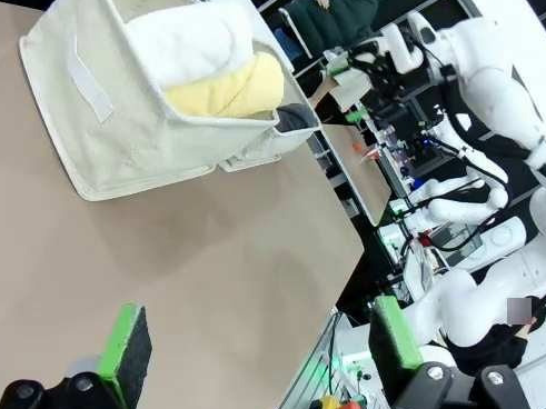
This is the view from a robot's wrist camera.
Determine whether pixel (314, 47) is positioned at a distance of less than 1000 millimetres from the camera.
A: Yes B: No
B

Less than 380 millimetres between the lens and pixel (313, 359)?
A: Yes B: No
B

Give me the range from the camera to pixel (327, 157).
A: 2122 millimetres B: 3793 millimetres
A

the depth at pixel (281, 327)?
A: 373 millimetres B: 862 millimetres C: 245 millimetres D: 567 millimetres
D

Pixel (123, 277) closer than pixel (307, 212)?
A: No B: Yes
B

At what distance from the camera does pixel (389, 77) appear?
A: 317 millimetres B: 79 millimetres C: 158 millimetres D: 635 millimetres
D

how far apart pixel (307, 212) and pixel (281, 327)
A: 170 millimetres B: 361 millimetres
B

